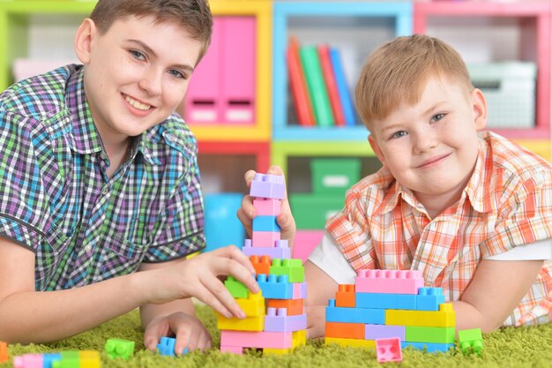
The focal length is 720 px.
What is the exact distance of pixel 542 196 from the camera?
1220 millimetres

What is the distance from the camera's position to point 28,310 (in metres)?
1.02

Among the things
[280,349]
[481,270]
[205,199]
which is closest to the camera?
[280,349]

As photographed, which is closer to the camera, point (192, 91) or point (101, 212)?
point (101, 212)

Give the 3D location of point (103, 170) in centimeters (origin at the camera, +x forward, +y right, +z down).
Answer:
(124, -29, -2)

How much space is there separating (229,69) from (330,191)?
0.55m

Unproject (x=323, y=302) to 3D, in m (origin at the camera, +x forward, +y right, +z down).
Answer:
(1.36, 0.09, 0.22)

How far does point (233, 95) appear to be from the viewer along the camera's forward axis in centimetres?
251

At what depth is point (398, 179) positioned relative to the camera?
4.27 feet

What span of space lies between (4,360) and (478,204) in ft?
2.58

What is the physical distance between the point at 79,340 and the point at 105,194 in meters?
0.25

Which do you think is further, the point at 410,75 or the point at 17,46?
the point at 17,46

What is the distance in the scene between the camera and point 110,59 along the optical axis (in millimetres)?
1191

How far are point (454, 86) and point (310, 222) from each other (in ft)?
4.07

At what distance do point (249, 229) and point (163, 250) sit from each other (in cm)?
36

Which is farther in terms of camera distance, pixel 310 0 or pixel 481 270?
pixel 310 0

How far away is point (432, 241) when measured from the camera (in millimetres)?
1271

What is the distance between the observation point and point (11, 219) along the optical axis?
105 centimetres

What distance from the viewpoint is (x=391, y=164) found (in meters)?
1.28

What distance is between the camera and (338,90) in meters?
2.50

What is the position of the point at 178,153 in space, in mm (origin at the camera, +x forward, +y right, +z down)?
(1327, -179, -55)

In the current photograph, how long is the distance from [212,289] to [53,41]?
2.16 meters

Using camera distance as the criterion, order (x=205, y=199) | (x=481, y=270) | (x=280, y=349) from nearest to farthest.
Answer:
(x=280, y=349) < (x=481, y=270) < (x=205, y=199)
